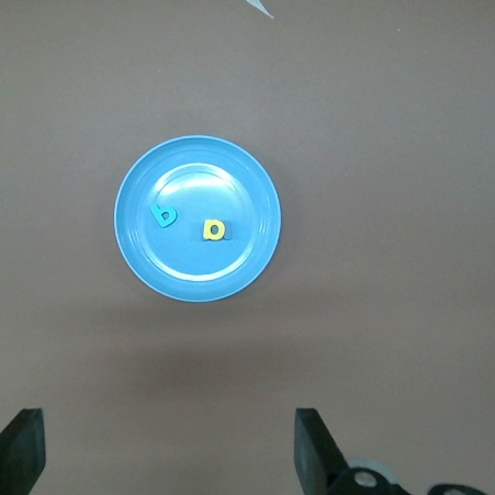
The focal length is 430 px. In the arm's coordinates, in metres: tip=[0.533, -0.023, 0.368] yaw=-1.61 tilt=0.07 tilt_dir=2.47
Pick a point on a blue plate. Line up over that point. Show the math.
Blue plate: at (198, 218)
Where the gripper would land: (202, 264)
Gap right in the picture ≈ -0.004 m
Gap up in the picture ≈ 0.056 m
Picture right, in the arm's axes = (cos(yaw), sin(yaw)) = (cos(-1.61), sin(-1.61)) = (-0.039, -0.999)
Picture up, in the arm's axes = (-sin(yaw), cos(yaw)) = (0.999, -0.039)
Move = gap right × picture right + gap up × picture up = -0.004 × (-0.039, -0.999) + 0.056 × (0.999, -0.039) = (0.056, 0.002) m
Target = tip + move = (0.533, -0.023) + (0.056, 0.002) = (0.589, -0.021) m
Length of the move = √(0.056² + 0.002²) = 0.056 m
Lined up before the move (within 0.02 m)? 0.056 ≥ 0.02, so no
